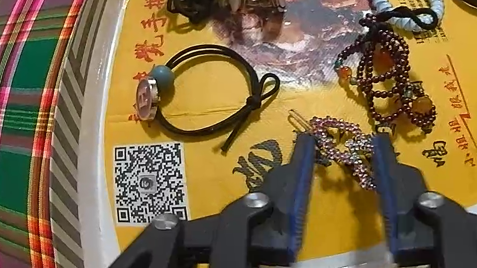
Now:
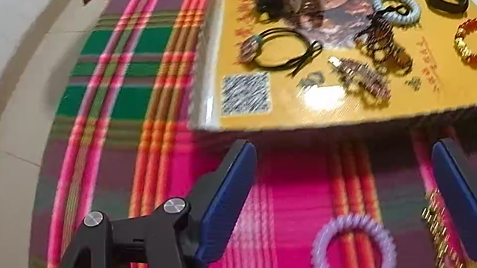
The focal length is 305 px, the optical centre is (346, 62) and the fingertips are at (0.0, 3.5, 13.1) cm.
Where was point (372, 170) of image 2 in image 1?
out of view
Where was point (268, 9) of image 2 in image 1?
[187, 4]
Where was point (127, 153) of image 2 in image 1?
[20, 261]
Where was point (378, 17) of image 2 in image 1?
[380, 25]
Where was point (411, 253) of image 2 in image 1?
out of view
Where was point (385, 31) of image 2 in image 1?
[392, 53]
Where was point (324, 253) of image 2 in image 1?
out of view
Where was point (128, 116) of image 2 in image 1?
[9, 203]
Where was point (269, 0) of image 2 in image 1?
out of view
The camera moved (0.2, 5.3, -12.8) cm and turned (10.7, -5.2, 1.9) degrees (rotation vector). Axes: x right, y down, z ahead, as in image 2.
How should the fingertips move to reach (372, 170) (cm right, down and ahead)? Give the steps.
In image 1: out of view, so can't triangulate
Depth by eye ≈ 20.2 cm
Right of the camera ≈ 1.8 cm
Down from the camera ≈ 7.5 cm
From the fingertips = (right, down, depth) - fingertips = (1.8, 7.5, 20.2) - (0.0, 3.5, 13.1) = (1.8, 4.0, 7.1) cm
Between the fingers? no
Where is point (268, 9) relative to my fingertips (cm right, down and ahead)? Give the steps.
In image 1: (187, 4)
Lens distortion: large, but it has little effect on this depth
Without the rotation = (187, 4) rotated by (-10.7, 5.2, -1.9) degrees = (222, 67)
Disparity in y = 67 - 9 = 58 px
Pixels from centre = 67 - 62 = 5 px
Depth = (focal length · move down - pixels from centre · move ahead) / disparity = (305 · 5.3 - 5 · (-12.8)) / 58 = (1616.5 - (-64)) / 58 = 1680.5 / 58 = 29.0 cm
Right of the camera ≈ -7.7 cm
Down from the camera ≈ -5.3 cm
From the fingertips = (right, down, depth) - fingertips = (-7.7, -5.3, 29.0) - (0.0, 3.5, 13.1) = (-7.7, -8.8, 15.9) cm
Between the fingers? no
